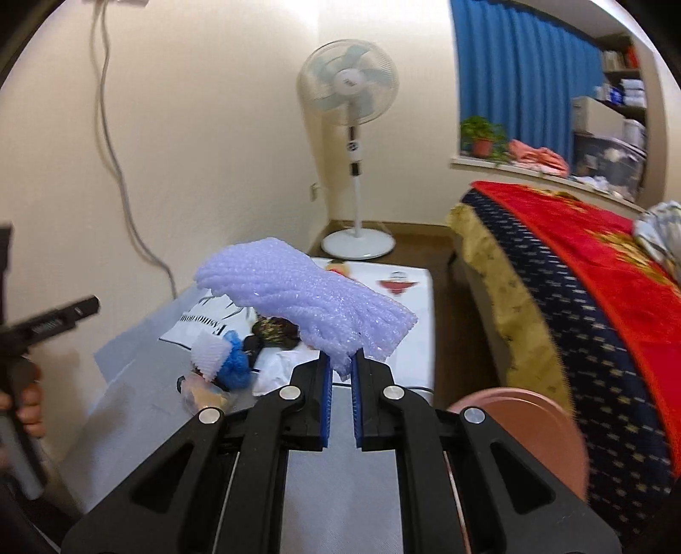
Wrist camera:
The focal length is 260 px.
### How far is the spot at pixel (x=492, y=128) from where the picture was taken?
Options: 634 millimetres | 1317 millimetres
1317 millimetres

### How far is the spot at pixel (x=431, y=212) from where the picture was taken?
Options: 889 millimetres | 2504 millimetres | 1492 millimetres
1492 millimetres

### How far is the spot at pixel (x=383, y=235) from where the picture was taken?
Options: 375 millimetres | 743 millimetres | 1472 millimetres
1472 millimetres

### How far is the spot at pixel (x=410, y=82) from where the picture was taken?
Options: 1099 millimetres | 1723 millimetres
1099 millimetres

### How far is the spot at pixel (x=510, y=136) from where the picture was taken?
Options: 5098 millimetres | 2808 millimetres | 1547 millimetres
1547 millimetres

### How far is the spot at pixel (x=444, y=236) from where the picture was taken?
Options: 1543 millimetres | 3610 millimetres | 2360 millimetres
1543 millimetres

